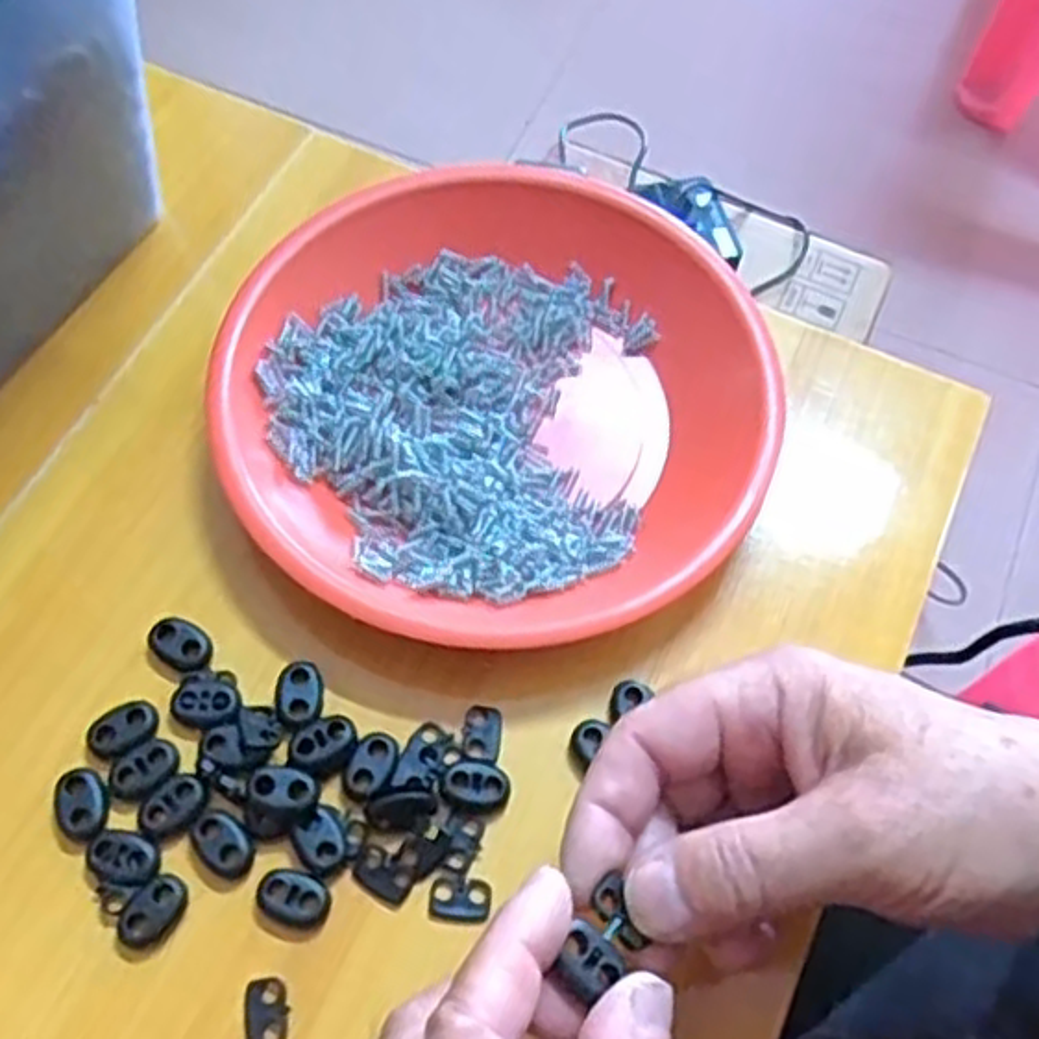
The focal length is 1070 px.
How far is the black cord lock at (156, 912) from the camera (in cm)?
31.1
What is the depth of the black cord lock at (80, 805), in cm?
32.3
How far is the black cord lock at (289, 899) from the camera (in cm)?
31.4
